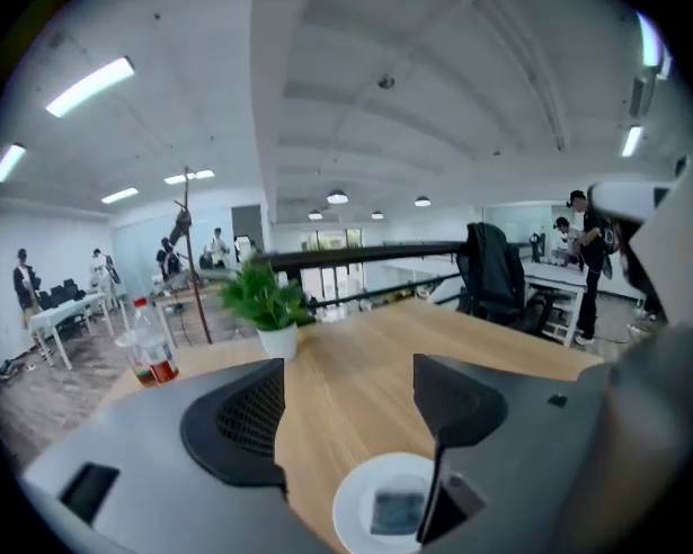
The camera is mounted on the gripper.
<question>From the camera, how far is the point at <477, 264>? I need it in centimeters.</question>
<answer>101.8cm</answer>
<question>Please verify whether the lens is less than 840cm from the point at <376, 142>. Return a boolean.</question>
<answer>true</answer>
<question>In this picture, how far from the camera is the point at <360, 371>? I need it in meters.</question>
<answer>0.372m</answer>
